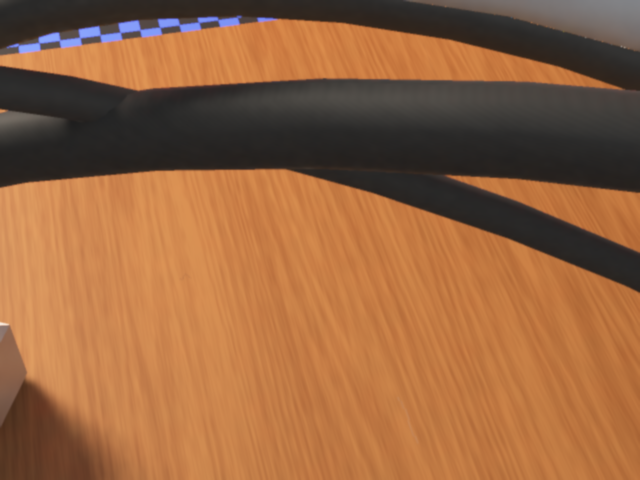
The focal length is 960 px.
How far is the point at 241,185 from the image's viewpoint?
422mm

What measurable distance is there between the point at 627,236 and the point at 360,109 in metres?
0.326

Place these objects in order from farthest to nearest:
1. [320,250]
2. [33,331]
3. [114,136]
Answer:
[320,250] > [33,331] > [114,136]

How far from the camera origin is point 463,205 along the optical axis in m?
0.143

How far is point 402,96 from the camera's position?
0.113 meters

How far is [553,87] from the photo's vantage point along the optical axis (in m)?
0.109

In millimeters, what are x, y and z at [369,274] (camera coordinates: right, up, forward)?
(20, -14, 395)

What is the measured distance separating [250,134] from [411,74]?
363 mm

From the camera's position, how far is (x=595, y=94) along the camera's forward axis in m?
0.107

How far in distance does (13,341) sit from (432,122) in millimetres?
261

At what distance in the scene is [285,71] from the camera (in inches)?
18.50

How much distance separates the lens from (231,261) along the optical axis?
395mm

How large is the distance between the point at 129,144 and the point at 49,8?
0.311 ft

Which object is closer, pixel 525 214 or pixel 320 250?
pixel 525 214

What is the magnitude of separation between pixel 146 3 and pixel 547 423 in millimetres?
227

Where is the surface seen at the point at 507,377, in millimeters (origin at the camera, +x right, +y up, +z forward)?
(72, -53, 367)

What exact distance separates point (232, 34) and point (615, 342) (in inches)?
9.50

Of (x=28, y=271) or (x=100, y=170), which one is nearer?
(x=100, y=170)

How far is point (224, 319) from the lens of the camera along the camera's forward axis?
0.377 m

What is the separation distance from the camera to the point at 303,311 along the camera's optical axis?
38.1 centimetres

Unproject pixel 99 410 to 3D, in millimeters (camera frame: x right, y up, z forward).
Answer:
(-81, -62, 350)

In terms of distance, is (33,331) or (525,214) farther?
(33,331)

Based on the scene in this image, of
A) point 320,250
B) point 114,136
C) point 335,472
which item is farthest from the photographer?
point 320,250
